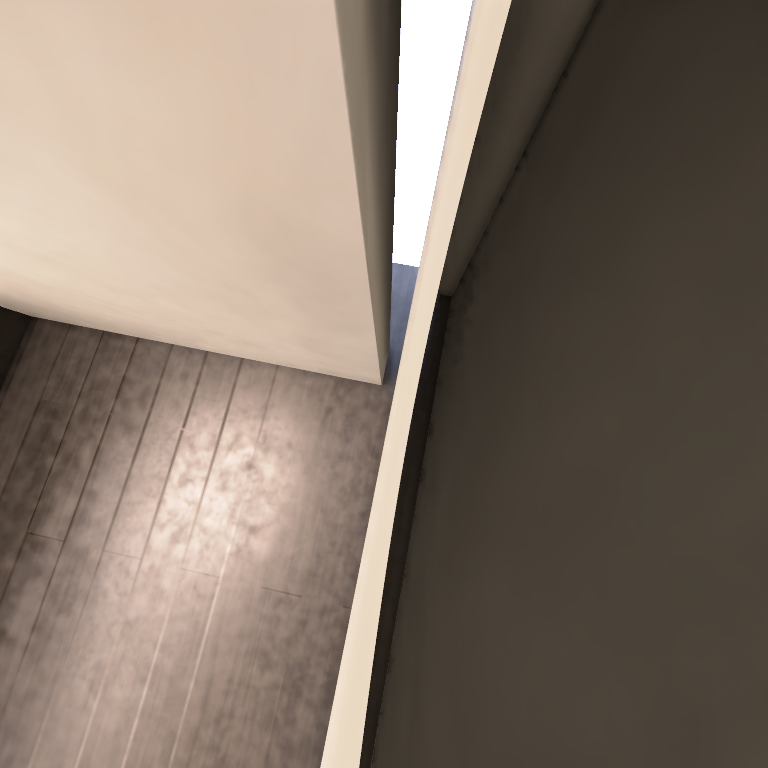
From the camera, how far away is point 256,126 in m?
0.15

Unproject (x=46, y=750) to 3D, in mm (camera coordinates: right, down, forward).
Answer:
(-1037, 1126, 827)

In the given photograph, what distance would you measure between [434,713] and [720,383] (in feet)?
1.86

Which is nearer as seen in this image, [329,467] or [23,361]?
[329,467]

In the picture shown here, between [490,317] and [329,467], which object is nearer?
[490,317]

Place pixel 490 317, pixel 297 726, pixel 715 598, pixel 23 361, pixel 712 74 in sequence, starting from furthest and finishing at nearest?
pixel 23 361 → pixel 297 726 → pixel 490 317 → pixel 712 74 → pixel 715 598

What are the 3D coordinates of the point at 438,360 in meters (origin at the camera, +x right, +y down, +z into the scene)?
(0.205, -0.088, 1.013)

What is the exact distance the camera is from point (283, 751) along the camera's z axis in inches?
32.29

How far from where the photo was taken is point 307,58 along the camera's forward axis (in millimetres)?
118

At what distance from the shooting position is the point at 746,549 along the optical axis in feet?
0.36

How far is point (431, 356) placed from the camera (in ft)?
3.33

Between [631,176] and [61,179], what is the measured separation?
47.0 cm

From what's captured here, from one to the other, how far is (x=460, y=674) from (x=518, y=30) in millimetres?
845

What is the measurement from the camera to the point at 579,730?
16.5 cm

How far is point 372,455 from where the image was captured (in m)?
0.96

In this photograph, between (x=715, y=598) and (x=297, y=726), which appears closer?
(x=715, y=598)

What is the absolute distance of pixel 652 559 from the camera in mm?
143

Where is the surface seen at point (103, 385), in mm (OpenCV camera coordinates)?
(-1053, 6, 1010)

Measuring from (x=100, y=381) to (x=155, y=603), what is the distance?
2.650ft

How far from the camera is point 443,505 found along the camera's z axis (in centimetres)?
57.8

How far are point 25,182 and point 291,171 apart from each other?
0.899 feet

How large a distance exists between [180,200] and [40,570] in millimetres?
1436

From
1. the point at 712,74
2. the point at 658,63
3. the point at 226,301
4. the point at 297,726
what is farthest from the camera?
the point at 297,726
